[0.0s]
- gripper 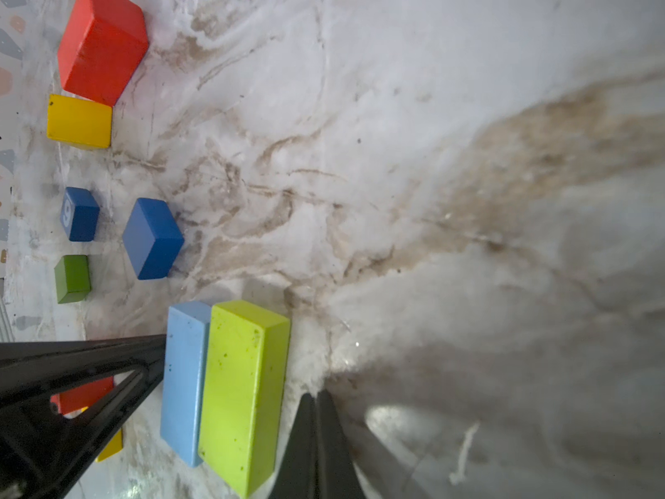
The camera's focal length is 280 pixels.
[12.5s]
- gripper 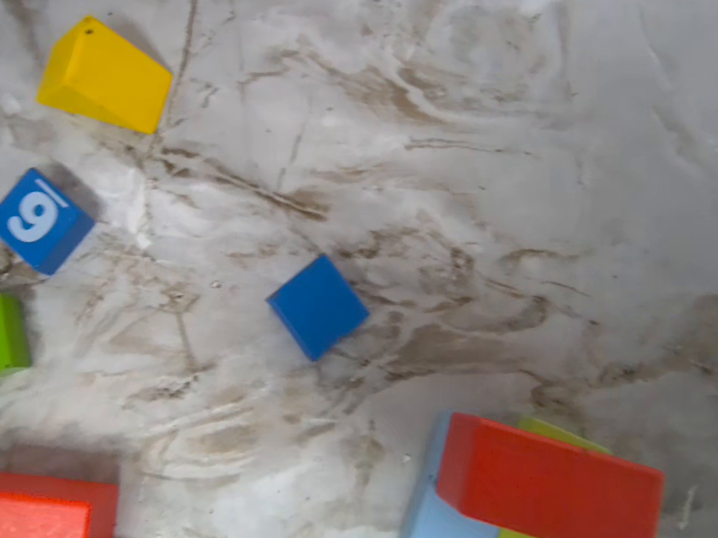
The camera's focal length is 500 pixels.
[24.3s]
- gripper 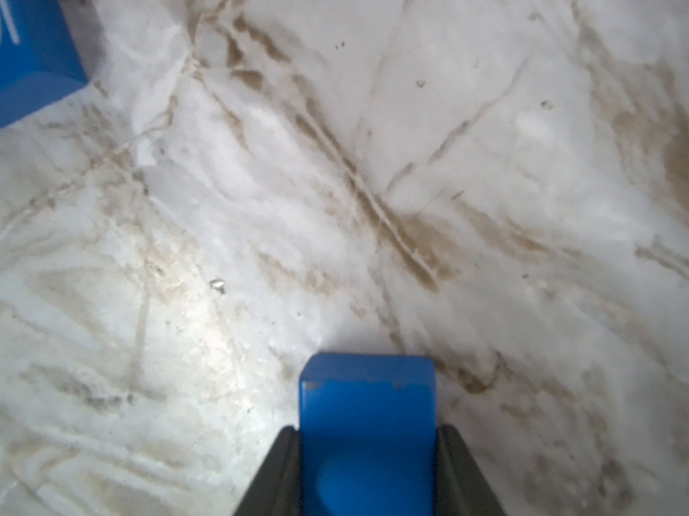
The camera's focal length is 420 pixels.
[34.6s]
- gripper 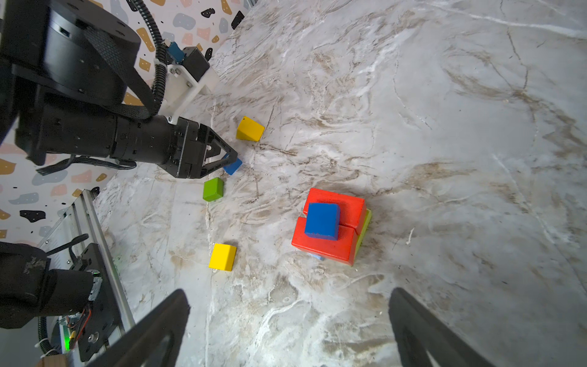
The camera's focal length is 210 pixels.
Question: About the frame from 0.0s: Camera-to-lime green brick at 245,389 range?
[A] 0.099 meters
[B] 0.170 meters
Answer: A

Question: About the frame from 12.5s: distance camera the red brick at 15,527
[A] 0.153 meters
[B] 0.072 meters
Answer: A

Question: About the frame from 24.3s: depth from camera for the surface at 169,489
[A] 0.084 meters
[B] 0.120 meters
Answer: B

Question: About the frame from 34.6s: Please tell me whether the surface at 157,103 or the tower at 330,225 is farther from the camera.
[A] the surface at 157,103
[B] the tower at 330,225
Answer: A

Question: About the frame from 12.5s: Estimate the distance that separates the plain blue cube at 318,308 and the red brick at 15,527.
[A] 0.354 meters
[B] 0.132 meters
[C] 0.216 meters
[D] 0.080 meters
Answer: B

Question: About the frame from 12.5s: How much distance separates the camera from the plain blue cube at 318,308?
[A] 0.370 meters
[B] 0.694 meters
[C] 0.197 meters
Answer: C

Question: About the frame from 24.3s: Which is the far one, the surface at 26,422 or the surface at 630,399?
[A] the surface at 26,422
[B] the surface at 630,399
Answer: A

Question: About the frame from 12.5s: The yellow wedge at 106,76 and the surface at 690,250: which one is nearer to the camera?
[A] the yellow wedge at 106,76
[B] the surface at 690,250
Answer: A

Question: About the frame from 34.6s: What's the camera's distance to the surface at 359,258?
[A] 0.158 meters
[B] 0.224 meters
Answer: B

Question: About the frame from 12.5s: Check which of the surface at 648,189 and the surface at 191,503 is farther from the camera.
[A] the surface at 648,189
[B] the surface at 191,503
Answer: A

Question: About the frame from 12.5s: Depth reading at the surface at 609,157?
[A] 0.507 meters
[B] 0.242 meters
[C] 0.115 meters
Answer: B

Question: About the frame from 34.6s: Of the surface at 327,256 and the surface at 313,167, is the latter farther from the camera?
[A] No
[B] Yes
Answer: B

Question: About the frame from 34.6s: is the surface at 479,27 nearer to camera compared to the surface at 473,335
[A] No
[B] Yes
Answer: A

